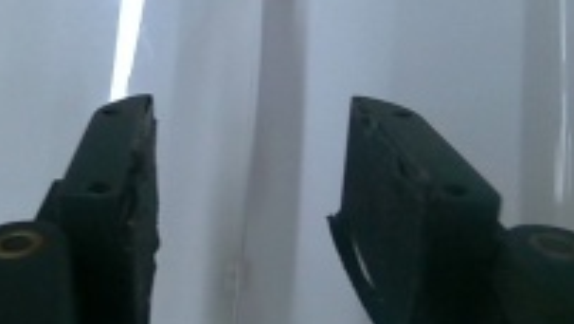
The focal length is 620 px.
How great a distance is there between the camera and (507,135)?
0.707 ft

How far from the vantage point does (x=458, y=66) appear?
0.712ft

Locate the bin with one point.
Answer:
[257, 100]

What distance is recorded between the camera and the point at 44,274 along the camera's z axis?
0.070 metres

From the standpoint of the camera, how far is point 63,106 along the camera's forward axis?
210 mm
